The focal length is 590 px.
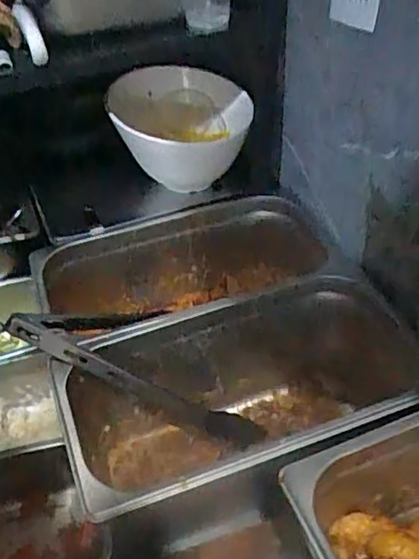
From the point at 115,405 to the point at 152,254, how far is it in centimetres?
20.1

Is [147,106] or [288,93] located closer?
[288,93]

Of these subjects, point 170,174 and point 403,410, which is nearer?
point 403,410

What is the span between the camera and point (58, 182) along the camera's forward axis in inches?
32.80

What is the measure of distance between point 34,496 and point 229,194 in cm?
40.9

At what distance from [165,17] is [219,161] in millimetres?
162

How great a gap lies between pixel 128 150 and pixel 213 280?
192 millimetres

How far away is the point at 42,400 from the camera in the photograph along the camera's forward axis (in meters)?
0.663

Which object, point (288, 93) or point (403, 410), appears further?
point (288, 93)

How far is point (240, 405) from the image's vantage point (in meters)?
0.653

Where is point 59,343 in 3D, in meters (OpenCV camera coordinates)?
(-0.132, 0.057, 0.511)

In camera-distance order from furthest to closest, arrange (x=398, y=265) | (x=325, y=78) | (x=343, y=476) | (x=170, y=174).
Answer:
(x=170, y=174), (x=325, y=78), (x=398, y=265), (x=343, y=476)

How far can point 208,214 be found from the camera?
73.1 centimetres

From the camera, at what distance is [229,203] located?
736 mm

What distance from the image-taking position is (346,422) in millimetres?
466

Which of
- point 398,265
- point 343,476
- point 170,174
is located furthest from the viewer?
point 170,174

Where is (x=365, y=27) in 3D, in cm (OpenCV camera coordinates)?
(13.1, -21.3, 51.8)

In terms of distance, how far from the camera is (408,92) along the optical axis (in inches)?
18.62

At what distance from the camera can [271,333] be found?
0.601 metres

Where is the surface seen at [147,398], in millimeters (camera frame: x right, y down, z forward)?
(-61, 119, 578)

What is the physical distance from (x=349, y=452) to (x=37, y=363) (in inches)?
13.42

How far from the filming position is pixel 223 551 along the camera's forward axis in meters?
0.507

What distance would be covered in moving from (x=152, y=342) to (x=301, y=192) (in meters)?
0.274
